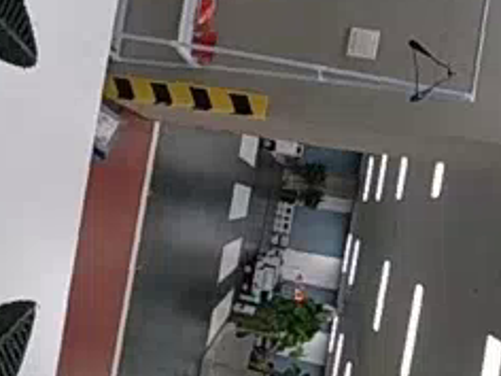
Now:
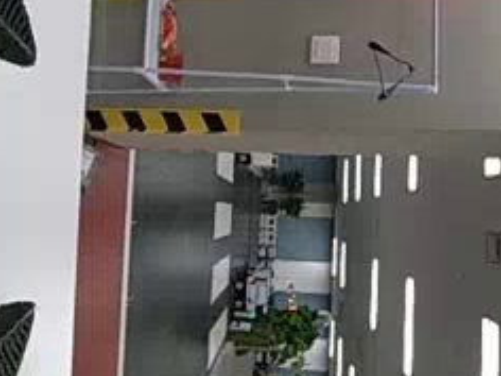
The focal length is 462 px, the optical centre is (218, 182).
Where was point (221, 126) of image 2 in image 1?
[248, 109]
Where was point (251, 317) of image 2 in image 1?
[256, 302]
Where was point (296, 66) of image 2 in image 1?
[331, 57]
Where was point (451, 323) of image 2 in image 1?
[455, 335]
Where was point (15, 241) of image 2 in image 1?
[17, 202]
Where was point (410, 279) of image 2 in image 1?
[420, 286]
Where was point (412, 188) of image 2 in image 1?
[435, 194]
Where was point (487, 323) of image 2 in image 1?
[492, 341]
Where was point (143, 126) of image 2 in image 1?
[170, 100]
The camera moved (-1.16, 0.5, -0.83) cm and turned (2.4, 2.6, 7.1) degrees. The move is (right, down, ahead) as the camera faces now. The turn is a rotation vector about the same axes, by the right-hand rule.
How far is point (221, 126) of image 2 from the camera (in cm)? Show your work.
Match in image 1: (248, 109)
Lens distortion: small
Corrected for the turn = (248, 109) rotated by (-2.4, -2.6, -7.1) degrees = (219, 127)
Disparity in x = 219 - 221 = -2 px, too small to triangulate
Estimated depth ≈ 206.4 cm
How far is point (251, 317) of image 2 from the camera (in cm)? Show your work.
Match in image 1: (256, 302)
Lens distortion: small
Corrected for the turn = (256, 302) rotated by (-2.4, -2.6, -7.1) degrees = (251, 318)
Disparity in y = 318 - 317 = 1 px, too small to triangulate
Estimated depth ≈ 907.3 cm
